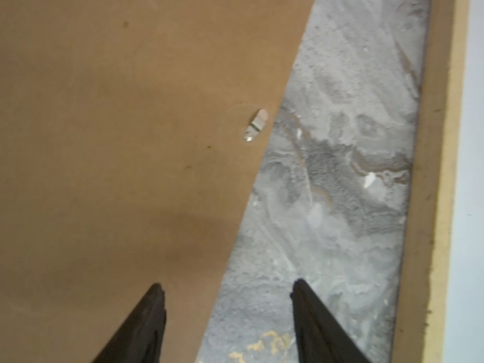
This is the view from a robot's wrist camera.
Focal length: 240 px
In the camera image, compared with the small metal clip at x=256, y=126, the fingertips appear lower.
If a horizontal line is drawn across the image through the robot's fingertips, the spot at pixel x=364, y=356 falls below it.
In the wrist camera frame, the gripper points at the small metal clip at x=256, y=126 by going up.
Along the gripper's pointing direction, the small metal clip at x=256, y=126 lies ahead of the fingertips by 0.09 meters.
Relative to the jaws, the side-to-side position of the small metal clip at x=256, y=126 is 0.02 meters right.
